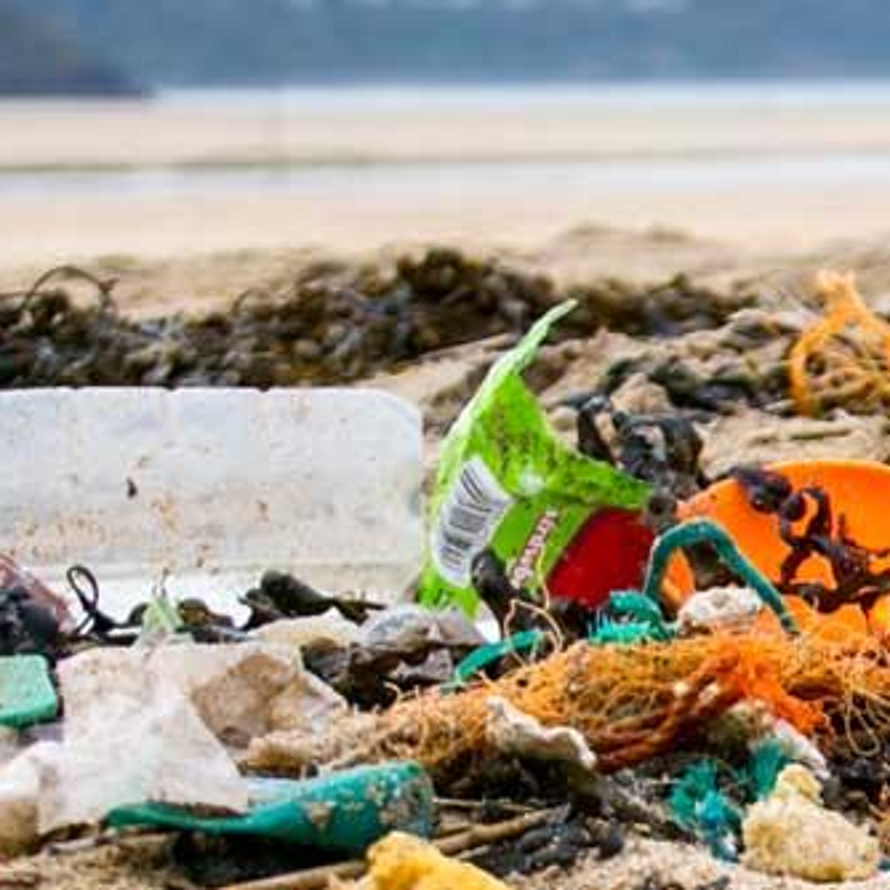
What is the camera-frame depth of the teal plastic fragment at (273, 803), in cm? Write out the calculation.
Edges: (108, 826), (433, 787)
True size across the view ≈ 31.9 cm
Size in pixels = √((433 − 108)² + (826 − 787)²) = 327 px
Focal length ≈ 2600 px
Distance = focal length × true size ÷ size in pixels = 2600 × 31.9 ÷ 327 = 253.6 cm
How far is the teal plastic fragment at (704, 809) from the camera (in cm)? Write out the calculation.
Edges: (684, 766), (732, 861)
True size across the view ≈ 11.5 cm
Size in pixels = √((732 − 684)² + (861 − 766)²) = 106 px
Distance = focal length × true size ÷ size in pixels = 2600 × 11.5 ÷ 106 = 282.1 cm
